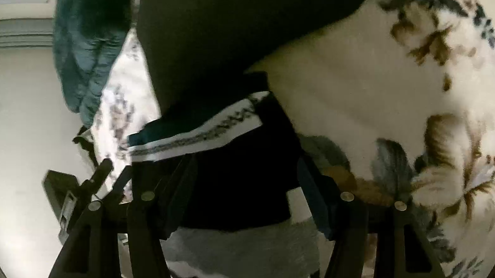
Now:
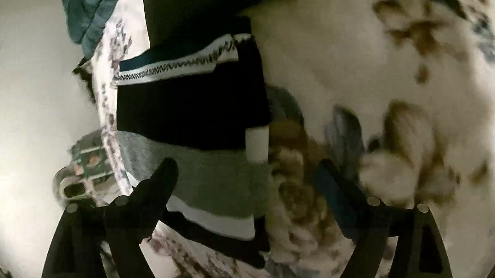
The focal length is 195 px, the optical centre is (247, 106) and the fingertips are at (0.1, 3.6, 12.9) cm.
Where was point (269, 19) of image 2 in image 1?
[289, 66]
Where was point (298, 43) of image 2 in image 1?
[327, 85]
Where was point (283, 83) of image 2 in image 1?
[320, 130]
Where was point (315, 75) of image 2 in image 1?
[351, 114]
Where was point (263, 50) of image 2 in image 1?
[291, 100]
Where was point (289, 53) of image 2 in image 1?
[320, 98]
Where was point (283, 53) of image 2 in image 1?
[313, 98]
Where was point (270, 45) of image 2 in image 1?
[298, 93]
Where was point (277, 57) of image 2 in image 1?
[308, 104]
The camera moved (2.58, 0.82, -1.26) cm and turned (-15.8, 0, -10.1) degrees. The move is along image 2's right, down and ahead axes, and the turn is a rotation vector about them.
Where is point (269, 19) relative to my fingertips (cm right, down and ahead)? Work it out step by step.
In image 1: (289, 66)
Lens distortion: small
Corrected for the turn = (289, 66) rotated by (15.8, 0, 10.1) degrees = (305, 15)
Parallax in x = 305 − 269 = 36 px
Pixels from centre = 305 − 247 = 58 px
Depth = (focal length × move right − pixels from centre × move ahead) ÷ parallax = (195 × 2.58 − 58 × (-1.26)) ÷ 36 = (503.1 − (-73.08)) ÷ 36 = 576.18 ÷ 36 = 16.0 cm
Right of the camera ≈ 1.9 cm
Down from the camera ≈ -7.8 cm
Offset = (right, down, depth) − fingertips = (1.9, -7.8, 16.0) − (0.1, 3.6, 12.9) = (1.8, -11.4, 3.1) cm
Between the fingers? no
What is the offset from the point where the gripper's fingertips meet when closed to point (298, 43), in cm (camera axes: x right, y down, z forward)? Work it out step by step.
In image 1: (327, 85)
Lens distortion: small
Corrected for the turn = (327, 85) rotated by (15.8, 0, 10.1) degrees = (339, 44)
Parallax in x = 339 − 298 = 41 px
Pixels from centre = 339 − 247 = 92 px
Depth = (focal length × move right − pixels from centre × move ahead) ÷ parallax = (195 × 2.58 − 92 × (-1.26)) ÷ 41 = (503.1 − (-115.92)) ÷ 41 = 619.02 ÷ 41 = 15.1 cm
Right of the camera ≈ 4.2 cm
Down from the camera ≈ -5.2 cm
Offset = (right, down, depth) − fingertips = (4.2, -5.2, 15.1) − (0.1, 3.6, 12.9) = (4.1, -8.8, 2.2) cm
Between the fingers? no
